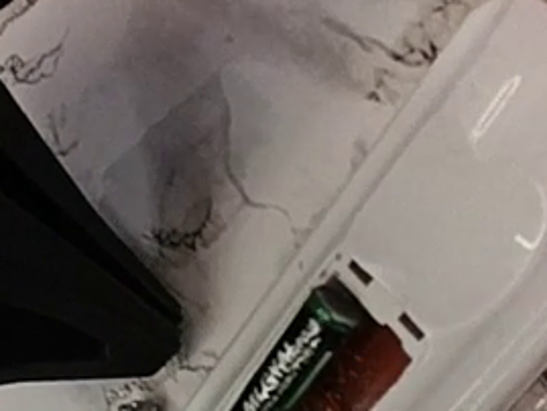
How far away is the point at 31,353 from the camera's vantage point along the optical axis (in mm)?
143

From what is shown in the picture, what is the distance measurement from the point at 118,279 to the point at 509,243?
3.19 inches

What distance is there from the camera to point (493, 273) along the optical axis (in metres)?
0.11

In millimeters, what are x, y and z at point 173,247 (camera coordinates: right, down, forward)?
(-24, 10, 168)

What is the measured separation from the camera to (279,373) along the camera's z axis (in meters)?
0.12

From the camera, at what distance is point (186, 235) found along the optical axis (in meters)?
0.17

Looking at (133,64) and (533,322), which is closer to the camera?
(533,322)

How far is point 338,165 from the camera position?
5.74 inches

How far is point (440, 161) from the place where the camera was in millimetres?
113

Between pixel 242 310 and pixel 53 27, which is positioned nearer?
pixel 242 310

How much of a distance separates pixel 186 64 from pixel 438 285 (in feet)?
0.30

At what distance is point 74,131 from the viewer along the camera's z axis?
0.626ft

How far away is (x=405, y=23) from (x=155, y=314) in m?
0.08

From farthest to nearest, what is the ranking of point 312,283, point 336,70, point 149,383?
point 149,383, point 336,70, point 312,283

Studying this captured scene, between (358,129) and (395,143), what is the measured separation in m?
0.03

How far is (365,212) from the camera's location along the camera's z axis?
12.0cm

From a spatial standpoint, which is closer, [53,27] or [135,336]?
[135,336]

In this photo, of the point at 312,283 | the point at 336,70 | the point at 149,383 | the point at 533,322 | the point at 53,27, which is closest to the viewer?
the point at 533,322

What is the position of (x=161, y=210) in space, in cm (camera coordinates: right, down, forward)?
(-2.7, 0.1, 17.1)

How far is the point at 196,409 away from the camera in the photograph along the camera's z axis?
0.462 ft

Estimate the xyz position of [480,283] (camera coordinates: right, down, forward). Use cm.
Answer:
(3.3, 1.2, 10.7)

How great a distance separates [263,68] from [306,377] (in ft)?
0.24

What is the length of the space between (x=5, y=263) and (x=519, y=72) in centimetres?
9.1
